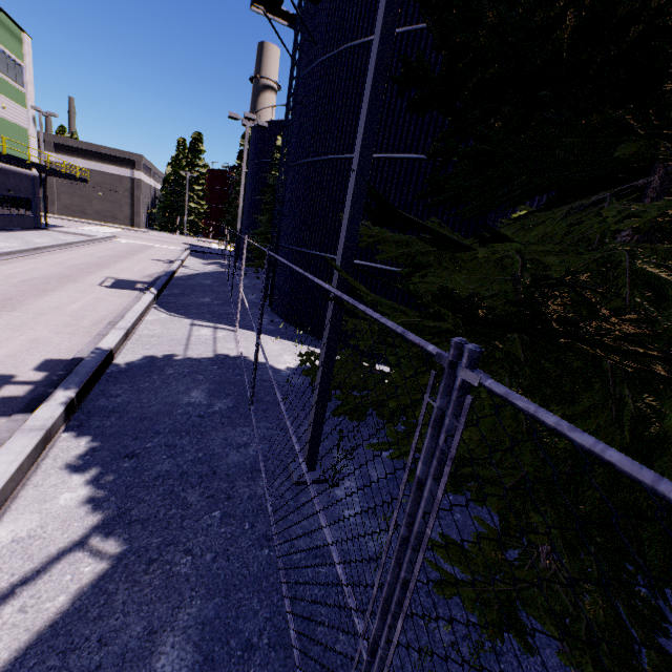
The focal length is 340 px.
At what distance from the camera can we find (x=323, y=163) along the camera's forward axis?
1134cm

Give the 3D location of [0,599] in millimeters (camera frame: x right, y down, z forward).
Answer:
(-3183, 2495, 3188)

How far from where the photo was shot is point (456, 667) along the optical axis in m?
3.01

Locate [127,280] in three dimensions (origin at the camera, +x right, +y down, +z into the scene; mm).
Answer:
(-10293, -2722, 16594)

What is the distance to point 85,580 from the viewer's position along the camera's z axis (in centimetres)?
342

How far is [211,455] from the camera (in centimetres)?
528

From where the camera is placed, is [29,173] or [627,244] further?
[29,173]

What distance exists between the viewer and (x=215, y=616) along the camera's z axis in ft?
10.1

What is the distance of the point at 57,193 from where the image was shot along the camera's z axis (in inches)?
1945

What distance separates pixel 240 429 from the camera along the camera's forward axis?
5941 millimetres

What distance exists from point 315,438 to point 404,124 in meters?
8.89

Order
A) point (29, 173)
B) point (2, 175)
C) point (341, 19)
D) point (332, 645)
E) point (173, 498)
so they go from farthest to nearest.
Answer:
point (29, 173)
point (2, 175)
point (341, 19)
point (173, 498)
point (332, 645)

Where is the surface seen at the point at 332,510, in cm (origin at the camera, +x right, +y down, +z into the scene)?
(-5, 235, 452)

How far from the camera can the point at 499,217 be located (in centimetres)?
888

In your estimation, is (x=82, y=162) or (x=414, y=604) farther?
(x=82, y=162)

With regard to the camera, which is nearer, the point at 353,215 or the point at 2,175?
the point at 353,215

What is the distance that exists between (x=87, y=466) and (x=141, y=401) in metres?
1.87

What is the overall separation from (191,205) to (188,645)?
210ft

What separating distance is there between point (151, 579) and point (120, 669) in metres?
0.74

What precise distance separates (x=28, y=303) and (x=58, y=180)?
5358cm

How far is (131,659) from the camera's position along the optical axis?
2.68 meters

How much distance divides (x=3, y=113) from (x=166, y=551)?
36.8 m

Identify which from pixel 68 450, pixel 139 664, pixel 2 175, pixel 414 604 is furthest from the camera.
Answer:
pixel 2 175
